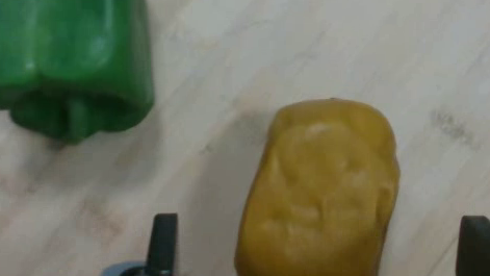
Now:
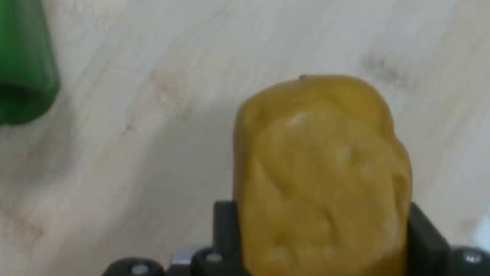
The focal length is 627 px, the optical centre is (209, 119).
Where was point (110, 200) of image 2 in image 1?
[183, 211]
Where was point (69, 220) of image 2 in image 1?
[144, 223]
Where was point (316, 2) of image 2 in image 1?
[395, 56]
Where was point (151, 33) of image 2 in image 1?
[238, 66]
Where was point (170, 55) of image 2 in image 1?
[253, 88]
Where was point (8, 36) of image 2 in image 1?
[121, 56]
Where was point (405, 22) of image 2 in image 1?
[477, 84]
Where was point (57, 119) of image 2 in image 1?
[146, 132]
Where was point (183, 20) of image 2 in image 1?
[269, 57]
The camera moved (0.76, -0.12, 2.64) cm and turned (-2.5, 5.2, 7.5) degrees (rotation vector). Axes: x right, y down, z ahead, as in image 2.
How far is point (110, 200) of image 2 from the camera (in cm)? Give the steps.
In image 1: (183, 211)
Lens distortion: small
Corrected for the turn = (183, 211) rotated by (2.5, -5.2, -7.5) degrees = (137, 190)
Disparity in x = 137 - 110 = 27 px
Pixels from centre = 137 - 209 = -72 px
Depth = (focal length * move right - pixels from centre * move ahead) / disparity = (627 * 0.76 - (-72) * 2.64) / 27 = (476.52 - (-190.08)) / 27 = 666.6 / 27 = 24.7 cm
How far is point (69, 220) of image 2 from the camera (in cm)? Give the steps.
In image 1: (144, 223)
Lens distortion: small
Corrected for the turn = (144, 223) rotated by (2.5, -5.2, -7.5) degrees = (99, 208)
Disparity in x = 99 - 69 = 30 px
Pixels from centre = 99 - 209 = -110 px
Depth = (focal length * move right - pixels from centre * move ahead) / disparity = (627 * 0.76 - (-110) * 2.64) / 30 = (476.52 - (-290.4)) / 30 = 766.92 / 30 = 25.6 cm
